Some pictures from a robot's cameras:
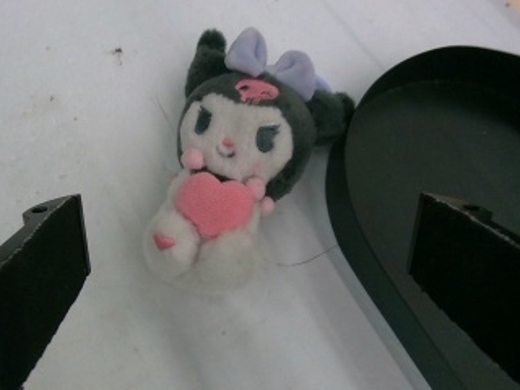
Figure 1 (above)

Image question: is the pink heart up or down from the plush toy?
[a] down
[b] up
[a]
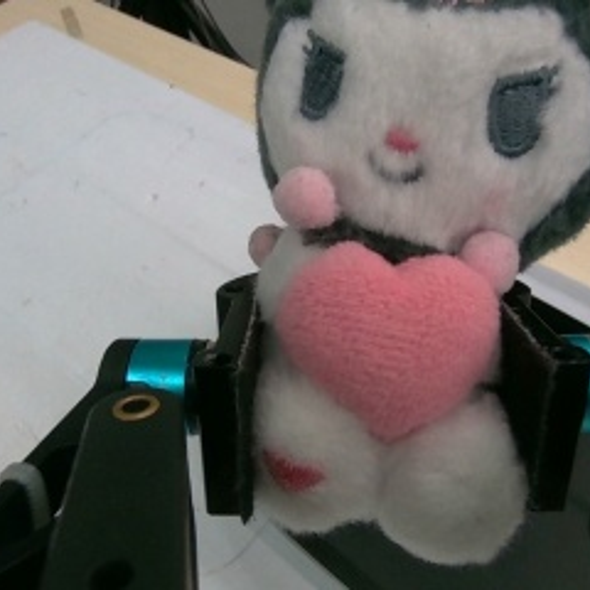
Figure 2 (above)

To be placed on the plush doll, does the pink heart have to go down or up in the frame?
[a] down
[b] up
[b]
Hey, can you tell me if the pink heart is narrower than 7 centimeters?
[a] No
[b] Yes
[b]
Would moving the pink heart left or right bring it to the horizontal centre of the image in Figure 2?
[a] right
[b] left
[b]
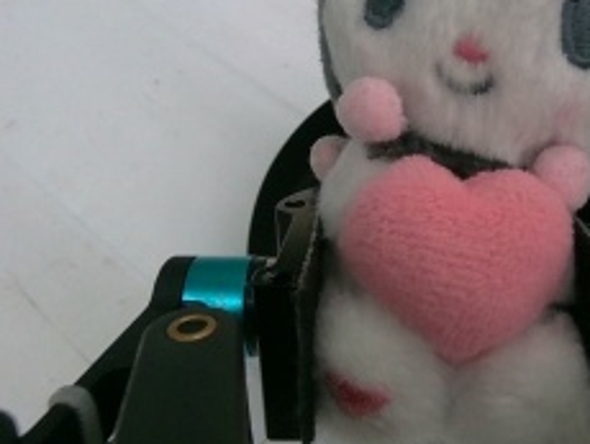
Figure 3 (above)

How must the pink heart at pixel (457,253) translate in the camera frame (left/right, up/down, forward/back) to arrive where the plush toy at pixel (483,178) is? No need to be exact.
right by 0 centimeters, then up by 1 centimeter, then forward by 1 centimeter
